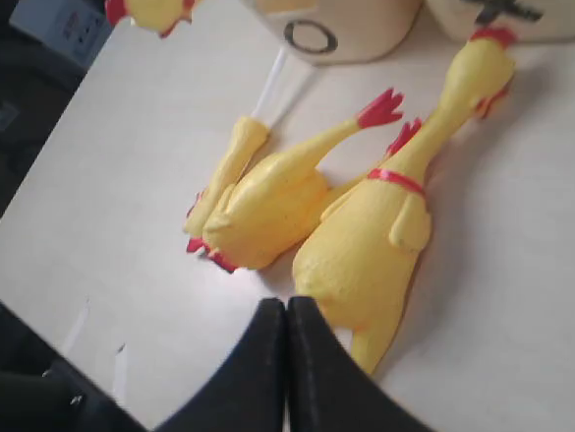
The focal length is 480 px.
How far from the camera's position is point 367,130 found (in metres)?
0.481

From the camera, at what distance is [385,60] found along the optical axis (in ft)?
1.662

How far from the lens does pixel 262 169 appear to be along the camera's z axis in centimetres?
41.9

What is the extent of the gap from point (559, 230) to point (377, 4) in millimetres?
257

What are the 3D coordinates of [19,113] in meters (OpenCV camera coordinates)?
(-1.115, -0.426, 2.020)

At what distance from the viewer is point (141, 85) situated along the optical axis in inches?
31.69

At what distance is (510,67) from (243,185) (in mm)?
240

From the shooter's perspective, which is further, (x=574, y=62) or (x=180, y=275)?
(x=180, y=275)

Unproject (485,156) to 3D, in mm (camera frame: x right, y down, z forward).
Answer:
(161, -48, 398)

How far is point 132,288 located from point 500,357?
16.68 inches

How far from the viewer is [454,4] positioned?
0.409 meters

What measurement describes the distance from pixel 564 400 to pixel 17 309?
0.722 m

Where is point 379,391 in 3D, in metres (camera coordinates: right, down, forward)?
(0.014, 0.027, 0.076)

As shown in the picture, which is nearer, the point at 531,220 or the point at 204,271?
the point at 531,220

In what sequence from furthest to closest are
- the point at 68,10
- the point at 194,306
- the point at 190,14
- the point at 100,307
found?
the point at 68,10 > the point at 100,307 > the point at 194,306 > the point at 190,14

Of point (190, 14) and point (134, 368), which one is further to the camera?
point (134, 368)

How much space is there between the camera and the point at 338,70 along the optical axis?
542 mm

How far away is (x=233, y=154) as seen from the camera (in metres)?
0.540

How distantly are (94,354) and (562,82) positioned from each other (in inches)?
22.07

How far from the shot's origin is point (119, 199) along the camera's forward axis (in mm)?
697

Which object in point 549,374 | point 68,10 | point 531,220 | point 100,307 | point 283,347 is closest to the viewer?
point 283,347

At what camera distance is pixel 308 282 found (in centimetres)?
34.8

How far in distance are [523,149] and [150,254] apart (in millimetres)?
427
